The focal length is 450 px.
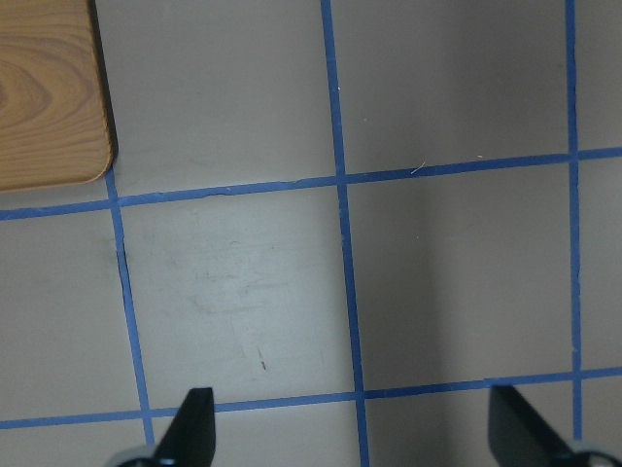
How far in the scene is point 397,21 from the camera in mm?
448

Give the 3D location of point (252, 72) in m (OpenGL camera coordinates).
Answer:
(-0.064, 0.162, -0.456)

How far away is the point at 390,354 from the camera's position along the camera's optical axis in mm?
493

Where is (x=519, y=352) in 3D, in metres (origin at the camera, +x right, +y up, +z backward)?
(0.223, -0.131, -0.492)

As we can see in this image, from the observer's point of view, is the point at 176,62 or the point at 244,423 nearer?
the point at 176,62

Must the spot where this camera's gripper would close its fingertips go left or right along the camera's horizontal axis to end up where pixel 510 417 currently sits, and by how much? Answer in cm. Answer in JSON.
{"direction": "right", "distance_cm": 4.4}

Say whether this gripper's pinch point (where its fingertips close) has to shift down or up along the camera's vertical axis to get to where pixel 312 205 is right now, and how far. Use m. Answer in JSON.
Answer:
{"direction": "up", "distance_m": 0.087}

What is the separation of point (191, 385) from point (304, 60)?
36.9cm

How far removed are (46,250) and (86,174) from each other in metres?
0.10

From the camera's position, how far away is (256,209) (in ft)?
1.55

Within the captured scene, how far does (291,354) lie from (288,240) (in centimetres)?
12.6

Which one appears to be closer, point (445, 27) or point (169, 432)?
point (169, 432)

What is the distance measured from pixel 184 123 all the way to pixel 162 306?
0.648 feet

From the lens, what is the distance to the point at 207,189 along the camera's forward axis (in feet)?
1.54

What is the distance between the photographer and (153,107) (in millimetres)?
461

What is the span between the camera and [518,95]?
0.46 meters

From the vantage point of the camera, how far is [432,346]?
0.49 meters

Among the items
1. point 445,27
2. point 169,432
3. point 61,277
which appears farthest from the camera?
point 61,277

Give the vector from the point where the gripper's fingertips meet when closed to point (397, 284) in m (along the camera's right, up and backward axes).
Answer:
(0.076, 0.003, -0.322)

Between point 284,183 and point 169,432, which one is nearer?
point 169,432

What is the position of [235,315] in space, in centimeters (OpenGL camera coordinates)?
(-8.7, -9.0, -48.9)

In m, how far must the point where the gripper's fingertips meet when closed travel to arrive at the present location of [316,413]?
0.37

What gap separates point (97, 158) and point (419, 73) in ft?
1.12

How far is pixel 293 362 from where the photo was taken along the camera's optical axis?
495 mm

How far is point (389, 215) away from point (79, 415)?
0.41m

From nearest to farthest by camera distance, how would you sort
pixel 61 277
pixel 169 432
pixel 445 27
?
pixel 169 432 < pixel 445 27 < pixel 61 277

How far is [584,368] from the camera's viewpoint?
1.618 ft
